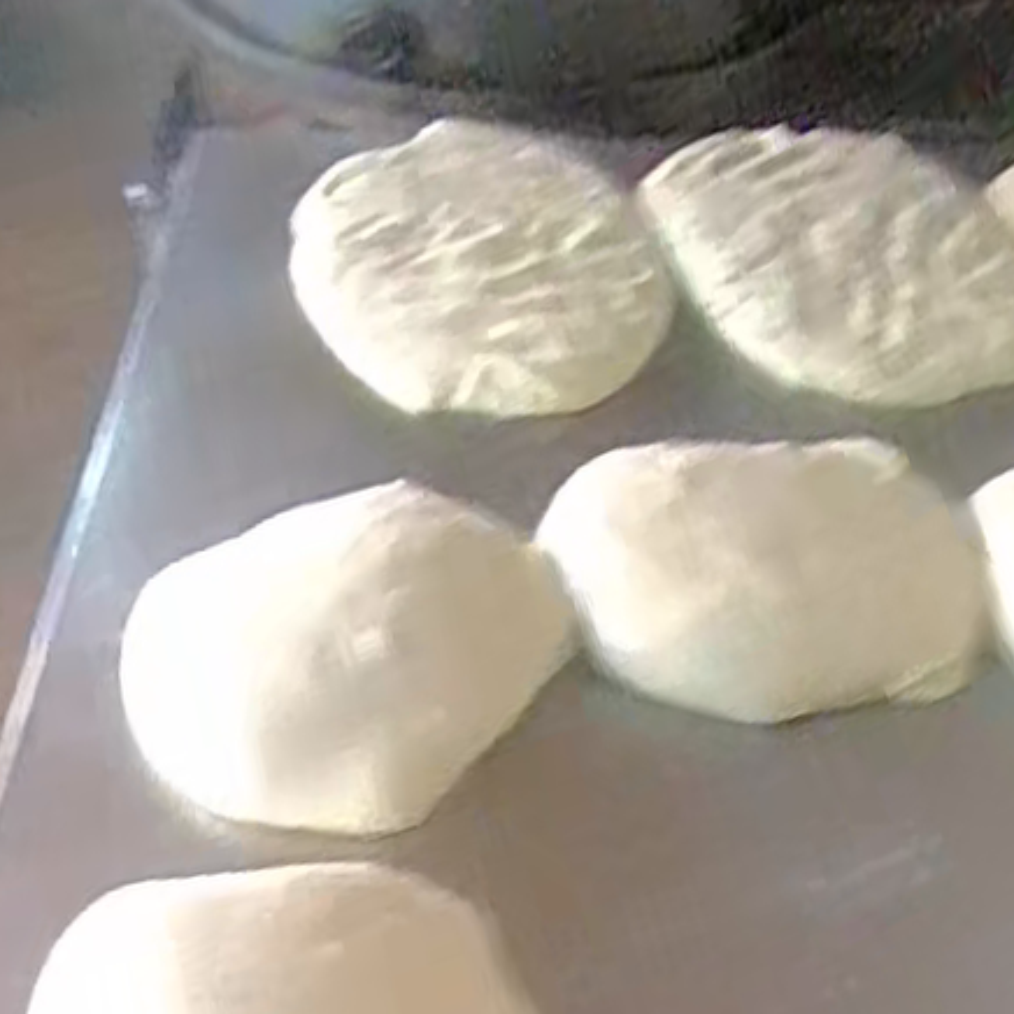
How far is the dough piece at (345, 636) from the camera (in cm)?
70.8
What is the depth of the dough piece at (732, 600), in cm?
76.2
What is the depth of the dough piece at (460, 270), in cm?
96.7
